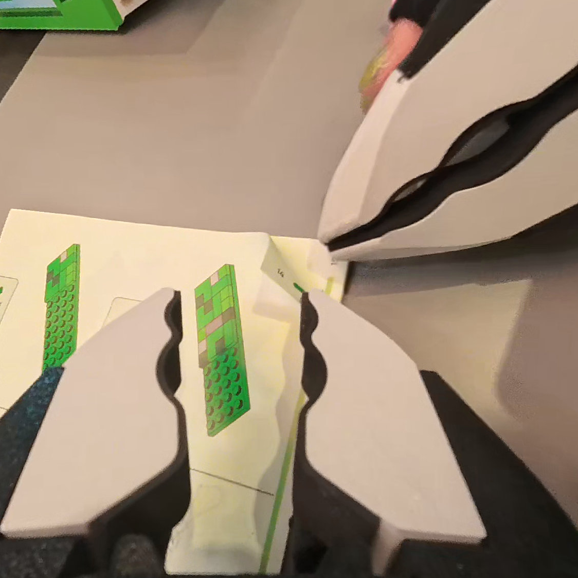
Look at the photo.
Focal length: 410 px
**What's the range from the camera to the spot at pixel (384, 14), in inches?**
8.8 inches

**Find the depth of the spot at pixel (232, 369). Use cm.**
15.5 centimeters

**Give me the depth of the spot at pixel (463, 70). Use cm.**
11.6 centimeters

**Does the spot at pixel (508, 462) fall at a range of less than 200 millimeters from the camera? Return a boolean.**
True

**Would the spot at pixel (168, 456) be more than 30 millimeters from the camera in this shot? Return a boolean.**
True

